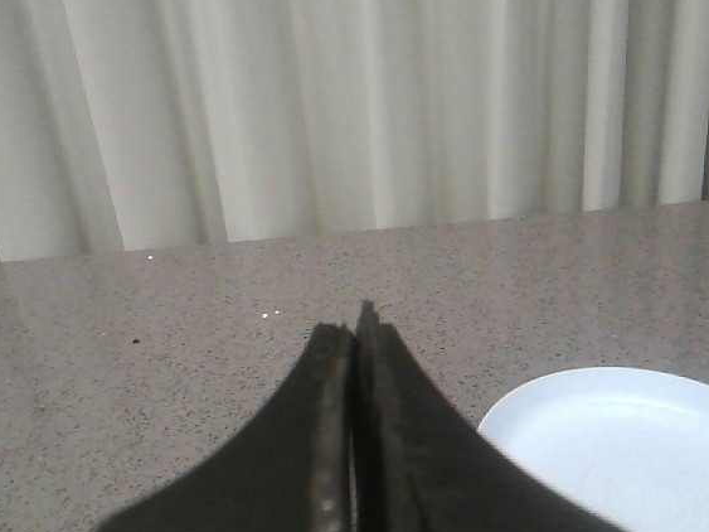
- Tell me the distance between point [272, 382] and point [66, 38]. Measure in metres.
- 0.457 metres
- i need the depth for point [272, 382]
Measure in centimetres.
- 48.3 centimetres
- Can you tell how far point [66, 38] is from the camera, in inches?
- 26.1 inches
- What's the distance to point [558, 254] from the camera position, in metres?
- 0.624 metres
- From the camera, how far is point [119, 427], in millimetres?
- 456 millimetres
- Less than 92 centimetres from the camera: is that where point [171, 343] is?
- yes
